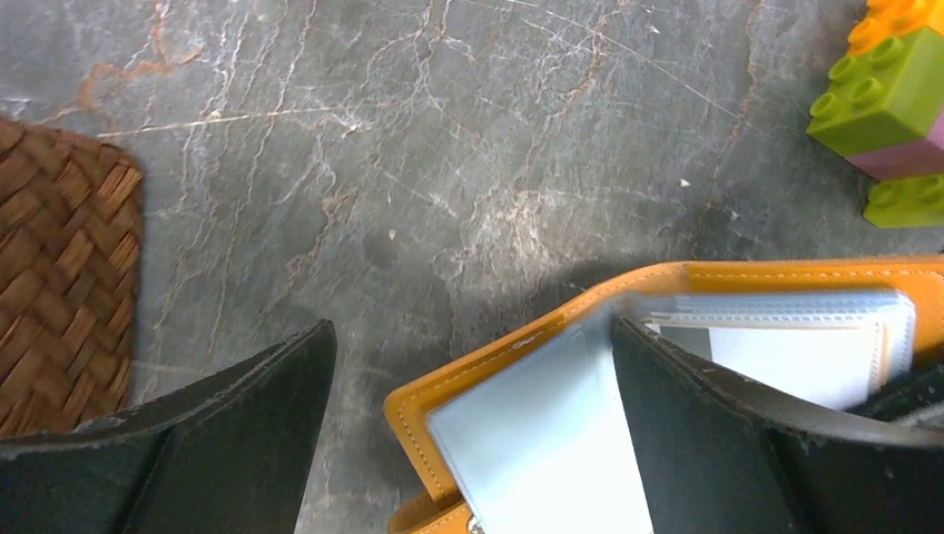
- To centre the basket at pixel column 70, row 177 by trimming the frame, which side should I trim, right or left?
a. right
b. left
- a
- Want the basket at pixel column 70, row 177 closer to the image centre? Push it from which side, left or right?
a. left
b. right
- a
